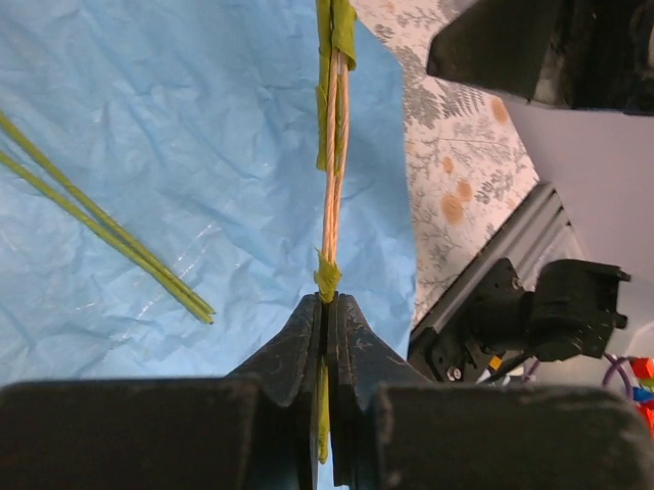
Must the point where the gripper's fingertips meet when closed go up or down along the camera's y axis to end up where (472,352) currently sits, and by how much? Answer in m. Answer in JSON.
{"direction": "down", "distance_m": 0.095}

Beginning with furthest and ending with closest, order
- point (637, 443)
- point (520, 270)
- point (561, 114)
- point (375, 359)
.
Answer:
point (561, 114) → point (520, 270) → point (375, 359) → point (637, 443)

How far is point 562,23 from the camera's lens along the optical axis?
0.162 metres

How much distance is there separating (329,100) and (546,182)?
2.186ft

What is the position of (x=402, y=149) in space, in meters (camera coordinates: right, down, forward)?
(0.076, -0.097, 0.445)

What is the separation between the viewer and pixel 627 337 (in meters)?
0.361

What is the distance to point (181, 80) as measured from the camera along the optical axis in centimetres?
33.5

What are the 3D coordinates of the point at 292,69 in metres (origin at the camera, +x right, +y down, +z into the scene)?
(-0.031, -0.158, 0.397)

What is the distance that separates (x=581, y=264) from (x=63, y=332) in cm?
42.1

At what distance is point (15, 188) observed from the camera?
0.260 metres

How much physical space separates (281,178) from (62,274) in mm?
174

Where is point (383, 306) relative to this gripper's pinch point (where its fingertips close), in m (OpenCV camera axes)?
(0.046, 0.031, 0.214)

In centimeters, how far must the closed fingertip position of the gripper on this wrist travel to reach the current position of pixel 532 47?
12.0

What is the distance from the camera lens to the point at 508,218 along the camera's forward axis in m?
0.615

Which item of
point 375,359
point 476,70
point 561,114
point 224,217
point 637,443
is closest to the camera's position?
point 637,443

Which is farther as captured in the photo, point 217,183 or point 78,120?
point 217,183

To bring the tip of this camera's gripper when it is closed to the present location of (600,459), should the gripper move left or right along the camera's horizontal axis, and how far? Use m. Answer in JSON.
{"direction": "right", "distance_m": 0.017}

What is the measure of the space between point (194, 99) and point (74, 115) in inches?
3.38

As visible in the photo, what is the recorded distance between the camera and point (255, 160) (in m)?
0.359

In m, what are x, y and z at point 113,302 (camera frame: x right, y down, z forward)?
(-0.136, 0.037, 0.282)

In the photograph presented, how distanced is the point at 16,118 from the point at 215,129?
0.127m

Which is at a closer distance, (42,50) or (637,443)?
(637,443)

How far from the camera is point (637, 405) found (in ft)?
2.197

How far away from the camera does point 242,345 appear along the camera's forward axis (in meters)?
0.323

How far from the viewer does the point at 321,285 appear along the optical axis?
0.129m

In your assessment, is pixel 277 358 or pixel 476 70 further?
pixel 476 70

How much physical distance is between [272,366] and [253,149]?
0.298 metres
